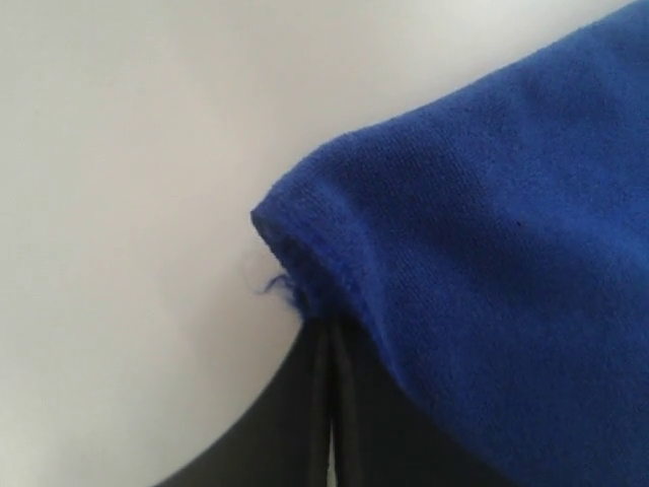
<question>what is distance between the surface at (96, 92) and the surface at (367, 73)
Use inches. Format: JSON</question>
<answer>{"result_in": 3.4}</answer>
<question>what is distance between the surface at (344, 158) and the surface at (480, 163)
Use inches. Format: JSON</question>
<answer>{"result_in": 1.5}</answer>
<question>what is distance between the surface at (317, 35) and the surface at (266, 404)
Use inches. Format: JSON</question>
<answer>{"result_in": 5.1}</answer>
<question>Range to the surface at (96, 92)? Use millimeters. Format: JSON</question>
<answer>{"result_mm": 156}</answer>
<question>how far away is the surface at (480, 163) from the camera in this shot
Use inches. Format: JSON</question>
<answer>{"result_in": 5.4}</answer>
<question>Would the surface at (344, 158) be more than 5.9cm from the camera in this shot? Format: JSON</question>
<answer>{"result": true}</answer>
